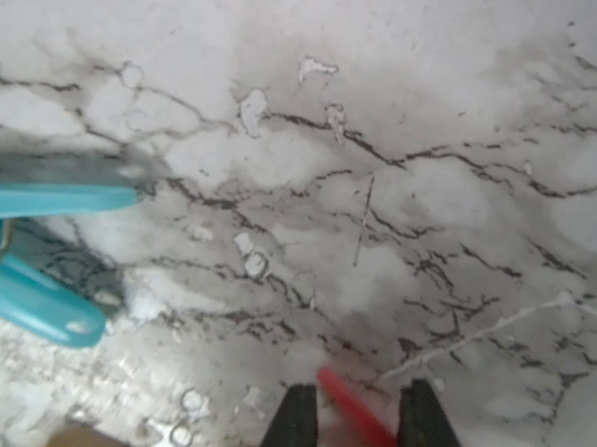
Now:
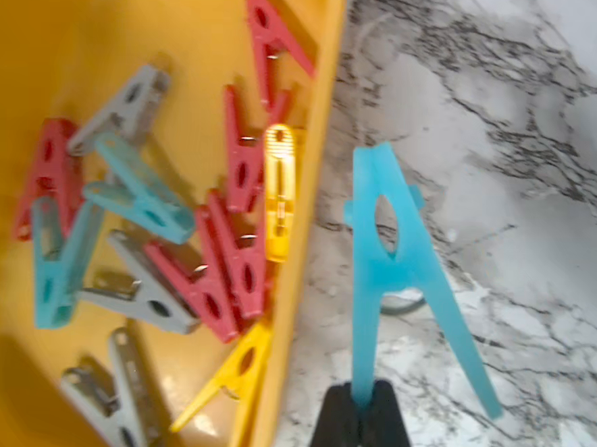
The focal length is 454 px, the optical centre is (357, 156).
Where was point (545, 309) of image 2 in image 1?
[69, 80]
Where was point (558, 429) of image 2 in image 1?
[123, 289]
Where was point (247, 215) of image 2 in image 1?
out of view
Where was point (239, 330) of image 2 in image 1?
out of view
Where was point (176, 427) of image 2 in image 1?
out of view
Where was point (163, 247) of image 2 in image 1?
out of view
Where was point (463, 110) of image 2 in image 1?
out of view
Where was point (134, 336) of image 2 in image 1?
out of view
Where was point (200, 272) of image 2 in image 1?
out of view
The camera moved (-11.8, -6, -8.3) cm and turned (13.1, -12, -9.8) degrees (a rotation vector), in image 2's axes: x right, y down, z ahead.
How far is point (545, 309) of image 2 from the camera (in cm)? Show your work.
Match in image 1: (69, 80)
Lens distortion: small, but non-square pixels can throw off triangulation
Depth: about 19.2 cm
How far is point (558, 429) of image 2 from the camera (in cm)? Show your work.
Match in image 1: (123, 289)
Lens distortion: small, but non-square pixels can throw off triangulation
Depth: about 18.4 cm
